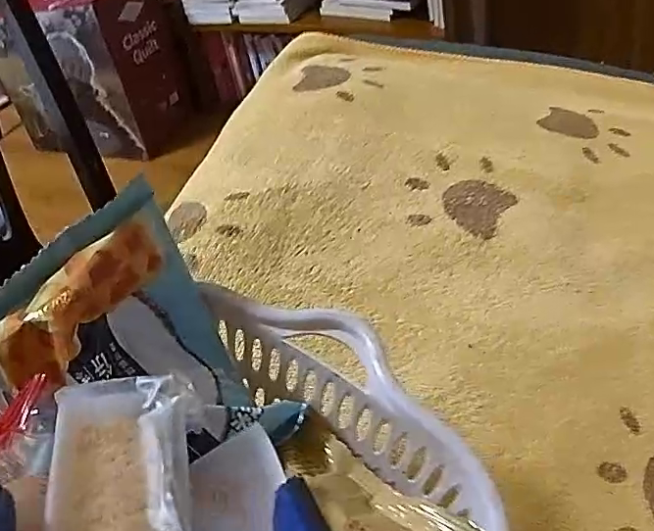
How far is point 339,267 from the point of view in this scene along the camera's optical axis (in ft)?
0.958

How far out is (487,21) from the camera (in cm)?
160.1

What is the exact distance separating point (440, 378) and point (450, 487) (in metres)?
0.093

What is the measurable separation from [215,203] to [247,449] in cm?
19.2

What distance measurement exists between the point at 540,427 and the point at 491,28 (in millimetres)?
1627

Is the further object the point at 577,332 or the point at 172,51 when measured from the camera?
the point at 172,51

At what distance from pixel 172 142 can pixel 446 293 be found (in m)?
1.703

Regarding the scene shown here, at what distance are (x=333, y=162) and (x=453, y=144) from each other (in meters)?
0.074

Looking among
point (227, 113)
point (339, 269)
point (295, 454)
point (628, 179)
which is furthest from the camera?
point (227, 113)

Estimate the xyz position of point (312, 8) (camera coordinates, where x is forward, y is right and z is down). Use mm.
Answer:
(1671, -3, -752)

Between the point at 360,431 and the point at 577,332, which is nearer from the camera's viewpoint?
the point at 360,431

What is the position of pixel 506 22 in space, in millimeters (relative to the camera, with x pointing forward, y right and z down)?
(1583, 549, -686)

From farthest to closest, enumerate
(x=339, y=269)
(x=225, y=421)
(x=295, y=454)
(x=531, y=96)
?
(x=531, y=96) > (x=339, y=269) > (x=295, y=454) > (x=225, y=421)

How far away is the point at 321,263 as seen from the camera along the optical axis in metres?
0.294

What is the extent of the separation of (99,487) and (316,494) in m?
0.065

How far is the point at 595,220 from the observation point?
1.003 ft

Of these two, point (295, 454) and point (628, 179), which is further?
point (628, 179)

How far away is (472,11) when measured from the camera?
1.539 meters

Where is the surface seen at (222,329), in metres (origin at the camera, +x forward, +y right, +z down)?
(0.195, -0.034, 0.021)

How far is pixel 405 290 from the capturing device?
28.2 cm

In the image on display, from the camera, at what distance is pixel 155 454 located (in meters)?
0.125

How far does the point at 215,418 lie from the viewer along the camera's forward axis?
6.25 inches

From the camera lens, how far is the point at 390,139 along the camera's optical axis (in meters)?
0.354
